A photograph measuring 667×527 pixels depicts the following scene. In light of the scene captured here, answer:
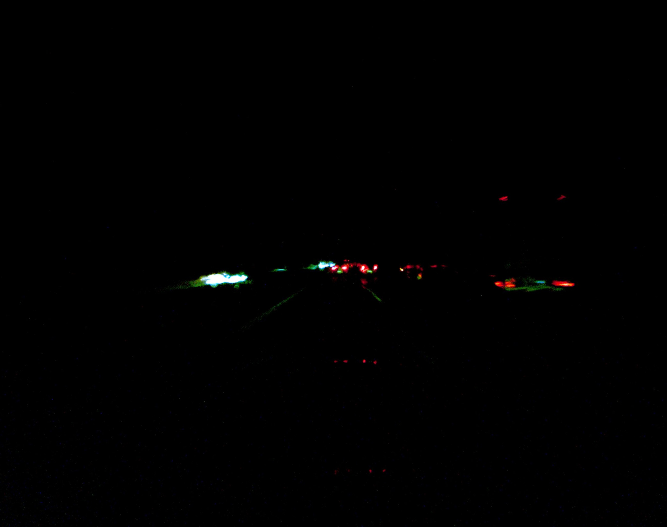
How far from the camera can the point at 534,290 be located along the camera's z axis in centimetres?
867

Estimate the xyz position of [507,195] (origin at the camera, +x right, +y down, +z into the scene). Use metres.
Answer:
(6.27, -2.45, 9.25)

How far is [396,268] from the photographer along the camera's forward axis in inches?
2144

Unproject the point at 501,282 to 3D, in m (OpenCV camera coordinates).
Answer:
(6.21, 0.77, 9.49)

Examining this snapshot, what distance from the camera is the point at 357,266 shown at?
54.3 metres

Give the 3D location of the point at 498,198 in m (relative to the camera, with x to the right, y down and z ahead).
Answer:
(6.26, -2.44, 9.74)

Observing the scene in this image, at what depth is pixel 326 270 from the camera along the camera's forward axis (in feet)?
97.9

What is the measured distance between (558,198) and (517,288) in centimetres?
343

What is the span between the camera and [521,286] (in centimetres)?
871

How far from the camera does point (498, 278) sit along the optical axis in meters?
9.57

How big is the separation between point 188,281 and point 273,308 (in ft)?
10.4

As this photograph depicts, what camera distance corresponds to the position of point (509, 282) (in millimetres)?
9713

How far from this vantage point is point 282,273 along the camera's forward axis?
59.1 ft

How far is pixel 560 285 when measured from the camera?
8.73m
